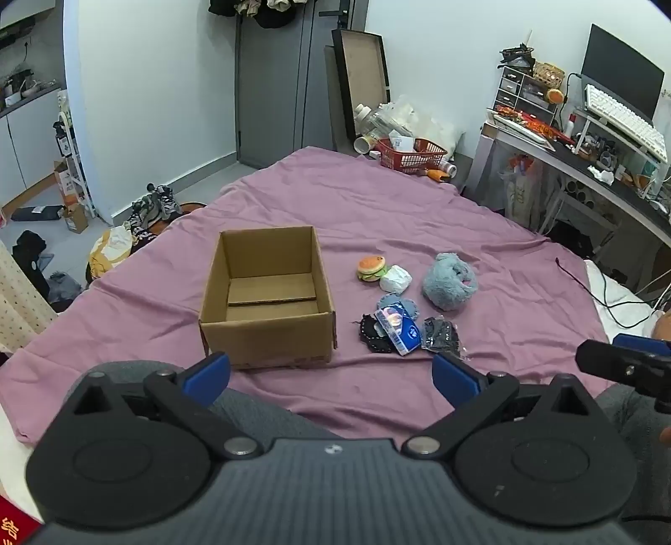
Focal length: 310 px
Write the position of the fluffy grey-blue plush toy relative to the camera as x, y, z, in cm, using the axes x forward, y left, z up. (43.9, -17.5, -0.4)
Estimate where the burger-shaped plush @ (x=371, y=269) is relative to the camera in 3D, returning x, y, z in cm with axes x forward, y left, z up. (48.5, -6.1, 1.6)
